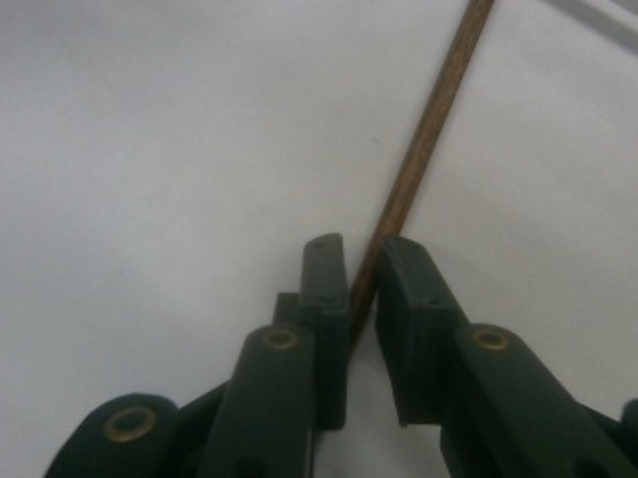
Operator: I'd like to know how much farther the surface at (625, 251) is than the surface at (389, 349) from where the camera is. I need it in centimeters.
Robot: 3.1 cm
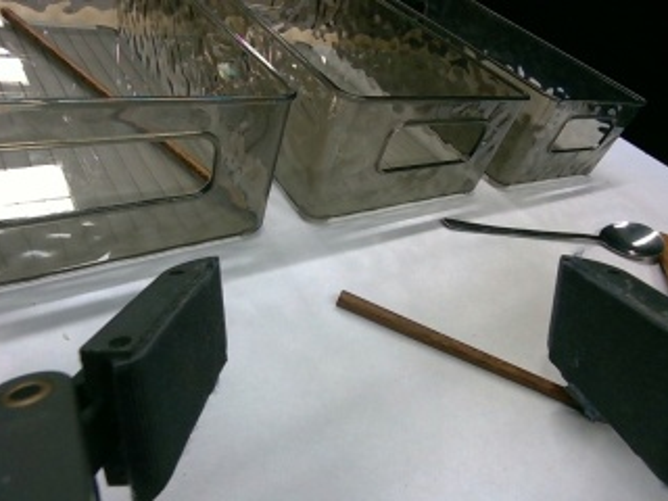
Operator: I'd like to know how much farther the surface at (155, 191) is than the surface at (76, 236) from where the camera is. I need it in centimeters.
Robot: 5.8 cm
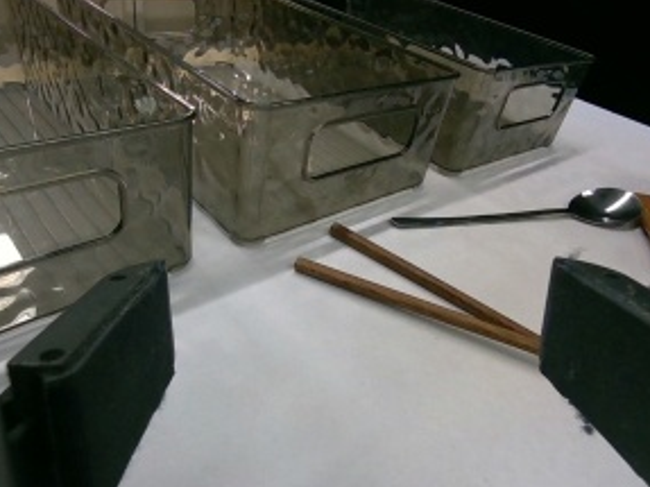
Operator: I'd like to know how much farther the surface at (250, 46) is than the surface at (209, 268) from where the camera is. I need it in centimeters.
Robot: 23.4 cm
